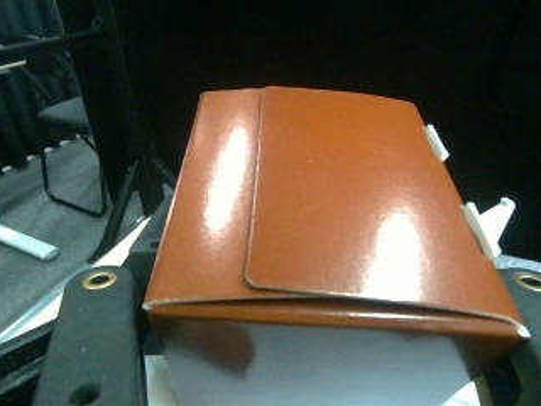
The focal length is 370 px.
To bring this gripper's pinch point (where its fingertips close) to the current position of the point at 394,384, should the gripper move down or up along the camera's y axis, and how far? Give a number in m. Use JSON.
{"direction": "down", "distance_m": 0.031}

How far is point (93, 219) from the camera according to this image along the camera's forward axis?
5.417ft

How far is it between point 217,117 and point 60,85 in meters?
2.52

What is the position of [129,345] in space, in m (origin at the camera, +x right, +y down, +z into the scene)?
(-0.023, 0.023, 0.059)

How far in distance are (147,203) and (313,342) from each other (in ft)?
5.18

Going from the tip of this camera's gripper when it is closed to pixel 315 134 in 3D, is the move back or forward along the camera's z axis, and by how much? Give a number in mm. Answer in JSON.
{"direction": "back", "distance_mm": 19}

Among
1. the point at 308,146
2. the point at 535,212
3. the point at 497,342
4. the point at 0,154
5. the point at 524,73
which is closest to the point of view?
the point at 497,342

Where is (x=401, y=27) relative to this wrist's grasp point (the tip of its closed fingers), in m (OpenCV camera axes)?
(0.323, -0.449, 0.819)

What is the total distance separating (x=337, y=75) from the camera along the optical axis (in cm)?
105.3

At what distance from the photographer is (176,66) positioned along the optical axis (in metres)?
1.23

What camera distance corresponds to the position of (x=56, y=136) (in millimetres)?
2272

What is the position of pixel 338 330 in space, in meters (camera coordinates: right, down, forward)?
(0.011, 0.021, 0.062)

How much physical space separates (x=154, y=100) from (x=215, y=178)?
1.38 metres

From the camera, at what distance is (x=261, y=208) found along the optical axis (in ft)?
0.24

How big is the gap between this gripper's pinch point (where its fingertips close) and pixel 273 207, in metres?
0.04

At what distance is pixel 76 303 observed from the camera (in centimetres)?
6.7

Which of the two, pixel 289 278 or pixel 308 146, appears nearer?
pixel 289 278

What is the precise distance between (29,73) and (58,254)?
30.97 inches

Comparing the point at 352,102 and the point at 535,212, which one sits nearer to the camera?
the point at 352,102

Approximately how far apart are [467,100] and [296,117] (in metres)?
1.04

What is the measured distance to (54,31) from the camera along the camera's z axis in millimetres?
2048

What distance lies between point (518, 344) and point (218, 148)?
2.84 inches

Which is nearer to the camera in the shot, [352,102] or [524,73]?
[352,102]

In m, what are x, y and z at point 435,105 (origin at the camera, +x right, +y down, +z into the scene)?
(0.447, -0.264, 1.010)

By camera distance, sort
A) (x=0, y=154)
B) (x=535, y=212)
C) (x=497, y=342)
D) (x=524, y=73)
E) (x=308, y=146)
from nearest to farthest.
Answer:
(x=497, y=342) < (x=308, y=146) < (x=524, y=73) < (x=535, y=212) < (x=0, y=154)

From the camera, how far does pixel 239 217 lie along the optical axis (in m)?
0.07

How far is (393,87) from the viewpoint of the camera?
102.0cm
